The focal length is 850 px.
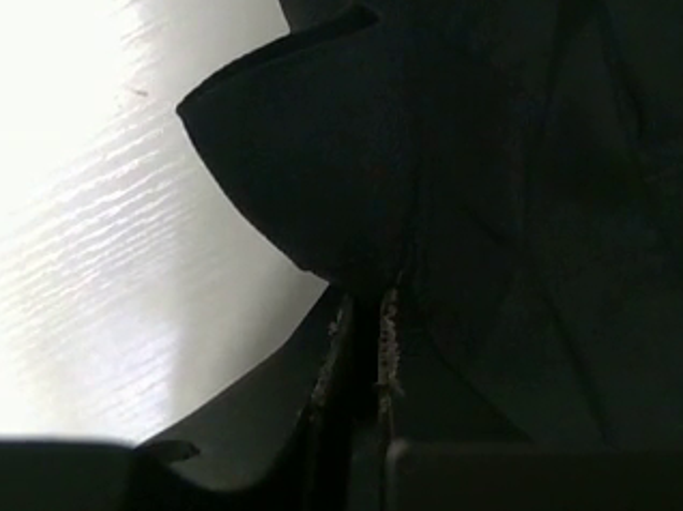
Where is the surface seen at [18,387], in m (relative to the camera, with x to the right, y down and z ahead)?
(-0.101, 0.041, 0.276)

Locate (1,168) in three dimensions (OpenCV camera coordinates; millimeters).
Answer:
(-97, -25, 246)

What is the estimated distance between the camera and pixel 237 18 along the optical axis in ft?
0.78

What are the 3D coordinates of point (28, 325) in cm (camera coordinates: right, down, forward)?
(-9.5, 2.1, 26.8)

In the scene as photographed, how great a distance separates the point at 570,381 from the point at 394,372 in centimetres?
20.6

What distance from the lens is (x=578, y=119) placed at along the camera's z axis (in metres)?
0.25

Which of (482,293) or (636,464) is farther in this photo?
(482,293)

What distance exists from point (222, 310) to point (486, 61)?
0.11 m

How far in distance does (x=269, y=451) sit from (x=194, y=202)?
0.625ft

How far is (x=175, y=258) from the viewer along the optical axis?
0.27 m

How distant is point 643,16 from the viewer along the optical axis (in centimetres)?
24.7

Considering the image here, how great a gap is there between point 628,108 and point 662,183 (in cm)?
3.0

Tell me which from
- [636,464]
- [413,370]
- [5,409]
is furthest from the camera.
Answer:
[5,409]

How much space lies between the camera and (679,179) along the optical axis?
10.61 inches

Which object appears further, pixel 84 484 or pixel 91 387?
pixel 91 387

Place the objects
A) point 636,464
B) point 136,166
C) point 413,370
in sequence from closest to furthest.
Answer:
point 636,464
point 413,370
point 136,166

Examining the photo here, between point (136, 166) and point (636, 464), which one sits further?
point (136, 166)

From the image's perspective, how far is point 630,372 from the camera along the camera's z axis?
29.2 centimetres

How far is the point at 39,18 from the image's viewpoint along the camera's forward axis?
0.23m

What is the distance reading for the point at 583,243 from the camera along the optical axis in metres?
0.27

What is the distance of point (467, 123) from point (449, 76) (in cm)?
1.6

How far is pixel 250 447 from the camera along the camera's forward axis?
0.257 ft

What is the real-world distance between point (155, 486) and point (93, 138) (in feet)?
0.73
